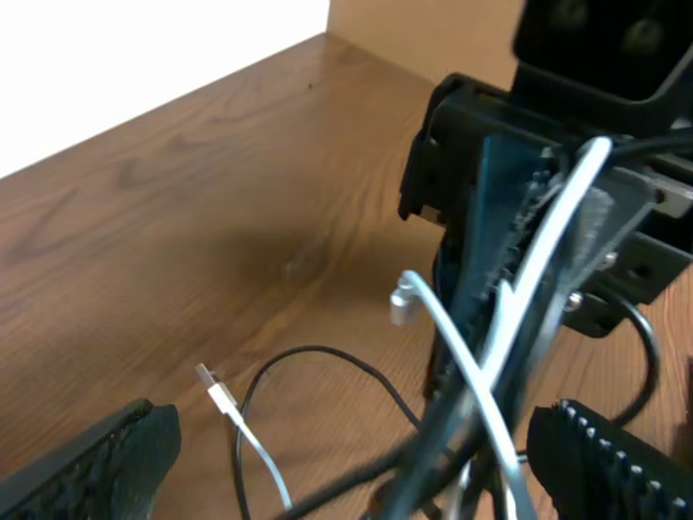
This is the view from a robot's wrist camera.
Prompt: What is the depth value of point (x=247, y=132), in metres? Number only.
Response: 0.642

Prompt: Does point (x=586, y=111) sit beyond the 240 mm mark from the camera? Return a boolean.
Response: False

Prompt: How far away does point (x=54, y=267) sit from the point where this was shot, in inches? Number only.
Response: 17.4

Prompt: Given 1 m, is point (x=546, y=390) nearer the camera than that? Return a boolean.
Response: True

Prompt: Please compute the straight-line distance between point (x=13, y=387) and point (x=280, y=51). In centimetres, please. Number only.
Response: 66.7

